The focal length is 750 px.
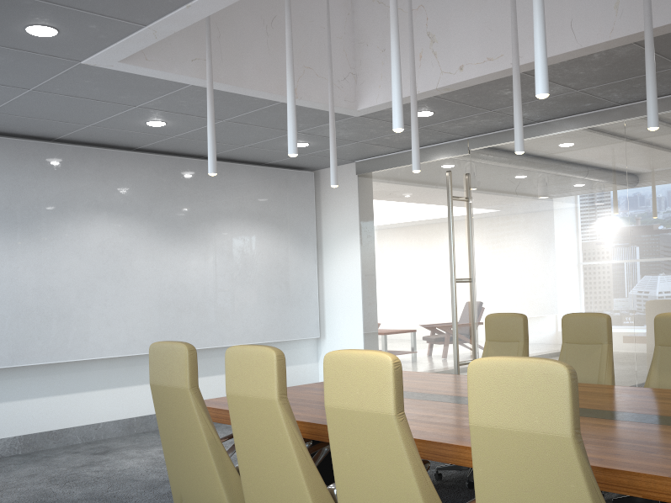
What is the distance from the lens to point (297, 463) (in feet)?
12.0

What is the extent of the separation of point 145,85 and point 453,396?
12.3 feet

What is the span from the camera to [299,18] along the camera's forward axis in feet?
23.5

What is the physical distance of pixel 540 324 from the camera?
27.8ft

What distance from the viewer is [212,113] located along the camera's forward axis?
6.02 metres

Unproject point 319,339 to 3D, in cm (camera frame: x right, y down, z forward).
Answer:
(-24, 133, 1129)

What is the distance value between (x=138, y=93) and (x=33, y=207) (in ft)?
7.76

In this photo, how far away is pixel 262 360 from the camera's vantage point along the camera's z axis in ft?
12.2

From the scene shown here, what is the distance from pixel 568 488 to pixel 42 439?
728cm

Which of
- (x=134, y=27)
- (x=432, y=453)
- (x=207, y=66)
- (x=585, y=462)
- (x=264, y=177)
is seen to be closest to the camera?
(x=585, y=462)

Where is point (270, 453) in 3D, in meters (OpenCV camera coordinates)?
(-0.33, 1.03, 3.79)

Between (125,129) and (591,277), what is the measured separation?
533 cm

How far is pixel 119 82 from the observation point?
21.2 feet

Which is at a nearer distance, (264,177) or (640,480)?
(640,480)

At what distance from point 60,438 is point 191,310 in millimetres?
2159

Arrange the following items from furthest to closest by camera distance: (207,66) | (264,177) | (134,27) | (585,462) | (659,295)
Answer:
1. (264,177)
2. (659,295)
3. (207,66)
4. (134,27)
5. (585,462)

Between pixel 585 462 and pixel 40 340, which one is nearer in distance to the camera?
pixel 585 462

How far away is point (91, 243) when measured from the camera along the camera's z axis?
876cm

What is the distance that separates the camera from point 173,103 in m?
7.17

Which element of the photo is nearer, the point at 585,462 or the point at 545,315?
the point at 585,462

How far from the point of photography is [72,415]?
869 centimetres

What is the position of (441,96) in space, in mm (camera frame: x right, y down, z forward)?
(1024, -1497, 7201)

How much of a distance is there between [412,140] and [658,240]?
3061mm
